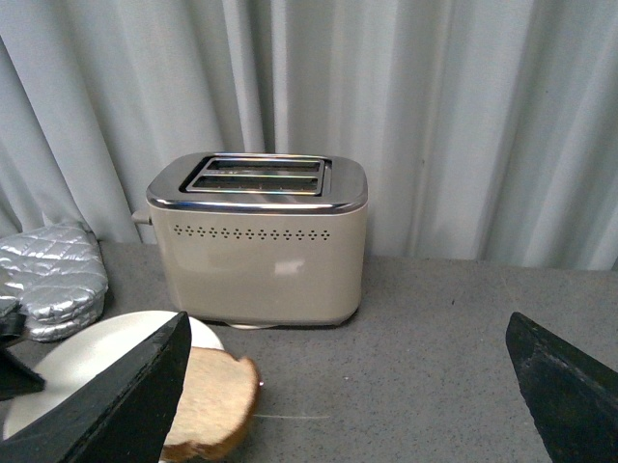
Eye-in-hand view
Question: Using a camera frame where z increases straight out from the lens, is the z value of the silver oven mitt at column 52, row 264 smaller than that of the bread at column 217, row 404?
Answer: no

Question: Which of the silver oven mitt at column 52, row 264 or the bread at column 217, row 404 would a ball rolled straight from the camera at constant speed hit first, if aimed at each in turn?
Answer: the bread

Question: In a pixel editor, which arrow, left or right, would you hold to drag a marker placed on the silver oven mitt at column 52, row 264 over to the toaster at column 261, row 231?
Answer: right

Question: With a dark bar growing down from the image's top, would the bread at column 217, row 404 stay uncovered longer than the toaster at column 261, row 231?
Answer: yes

